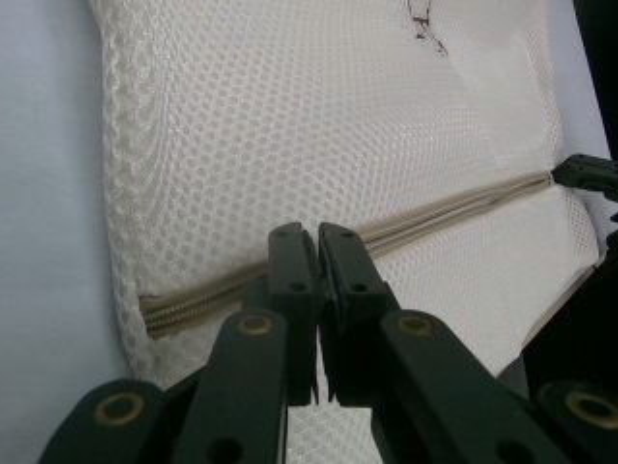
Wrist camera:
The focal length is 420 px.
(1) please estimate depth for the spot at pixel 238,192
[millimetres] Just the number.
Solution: 131
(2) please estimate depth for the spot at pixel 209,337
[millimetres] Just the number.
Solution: 99
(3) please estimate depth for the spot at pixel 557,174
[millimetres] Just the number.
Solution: 359
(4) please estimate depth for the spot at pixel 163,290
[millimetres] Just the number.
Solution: 109
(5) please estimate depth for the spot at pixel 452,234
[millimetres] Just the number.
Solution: 230
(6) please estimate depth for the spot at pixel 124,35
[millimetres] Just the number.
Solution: 105
